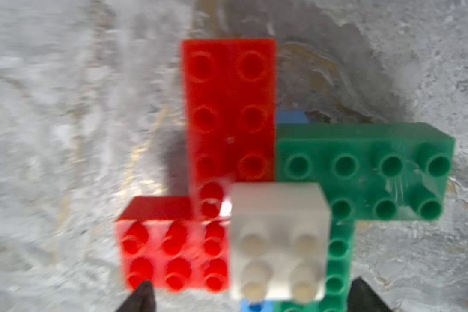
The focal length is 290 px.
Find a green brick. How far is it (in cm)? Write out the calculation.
Pixel: (379, 167)
Opposite edges: (275, 172), (450, 172)
Size in the image = 450 − 275 = 175 px
Real size ≈ 6.3 cm
Distance from the camera = focal length × real size ÷ size in the image = 290 × 6.3 ÷ 175 = 10.4 cm
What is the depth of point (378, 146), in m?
0.10
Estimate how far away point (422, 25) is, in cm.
12.9
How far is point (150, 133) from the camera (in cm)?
14.3
